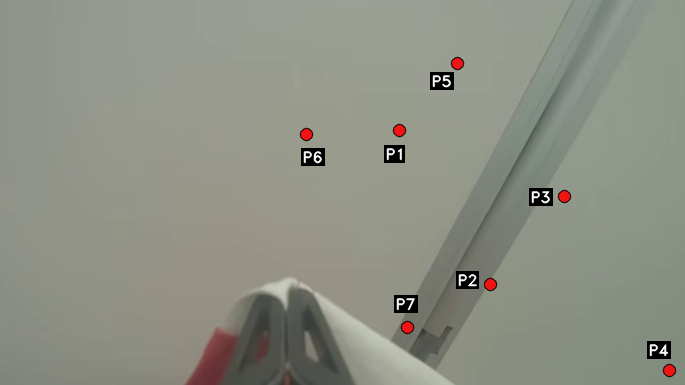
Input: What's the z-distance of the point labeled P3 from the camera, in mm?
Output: 464
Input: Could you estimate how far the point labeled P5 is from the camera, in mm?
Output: 388
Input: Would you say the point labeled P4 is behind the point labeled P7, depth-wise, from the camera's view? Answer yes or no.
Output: yes
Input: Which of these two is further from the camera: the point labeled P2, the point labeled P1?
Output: point labeled P2
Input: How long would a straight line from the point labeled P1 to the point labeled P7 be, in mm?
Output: 192
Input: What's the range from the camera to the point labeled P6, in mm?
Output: 359
